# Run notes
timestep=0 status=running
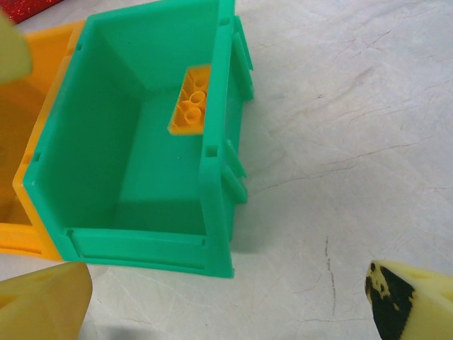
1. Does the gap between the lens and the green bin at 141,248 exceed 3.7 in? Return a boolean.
True
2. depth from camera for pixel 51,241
7.3 in.
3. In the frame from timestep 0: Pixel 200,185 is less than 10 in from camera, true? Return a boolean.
True
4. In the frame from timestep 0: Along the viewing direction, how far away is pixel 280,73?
9.4 in.
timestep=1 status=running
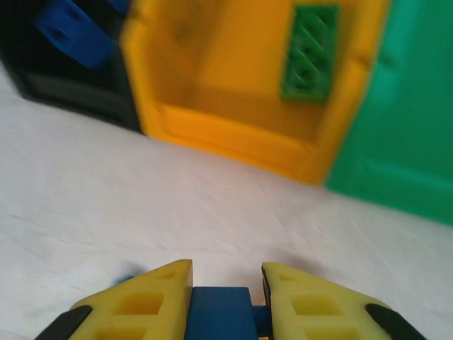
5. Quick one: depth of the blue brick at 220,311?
2.9 in.
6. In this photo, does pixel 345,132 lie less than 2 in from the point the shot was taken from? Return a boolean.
False
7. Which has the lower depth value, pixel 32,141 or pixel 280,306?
Pixel 280,306.
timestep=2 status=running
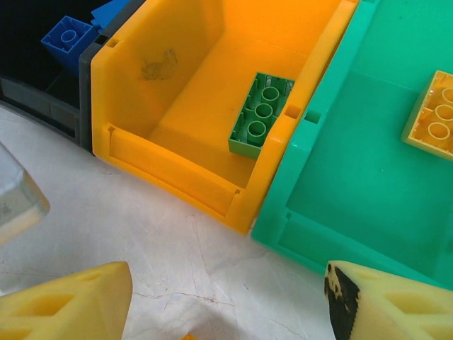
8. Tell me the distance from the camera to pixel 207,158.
8.4 in.
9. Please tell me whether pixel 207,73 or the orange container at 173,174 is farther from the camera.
Pixel 207,73.
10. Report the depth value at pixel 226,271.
7.3 in.
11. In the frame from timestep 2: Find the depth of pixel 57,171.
9.0 in.
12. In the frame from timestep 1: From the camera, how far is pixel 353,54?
4.8 in.
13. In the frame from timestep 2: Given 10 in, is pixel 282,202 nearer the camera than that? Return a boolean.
True
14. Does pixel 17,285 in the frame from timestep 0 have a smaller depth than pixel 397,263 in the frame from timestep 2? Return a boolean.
True
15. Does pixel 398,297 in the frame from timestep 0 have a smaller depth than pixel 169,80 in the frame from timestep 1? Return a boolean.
True
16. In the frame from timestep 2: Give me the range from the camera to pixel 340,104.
8.7 in.
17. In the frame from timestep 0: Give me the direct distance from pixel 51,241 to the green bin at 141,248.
2.6 in.
